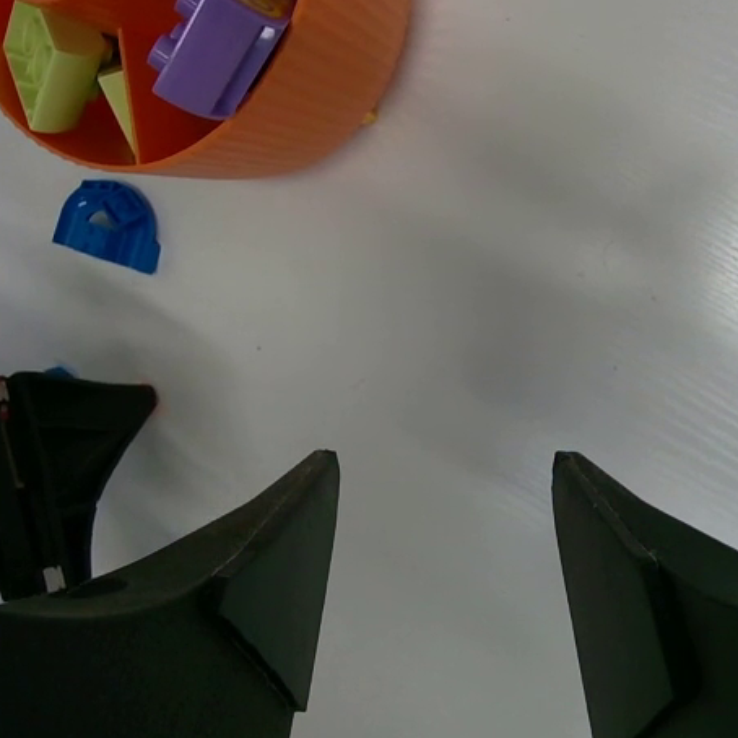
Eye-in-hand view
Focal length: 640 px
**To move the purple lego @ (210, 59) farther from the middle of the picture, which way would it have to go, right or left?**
left

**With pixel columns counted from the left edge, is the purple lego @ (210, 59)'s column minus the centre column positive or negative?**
negative

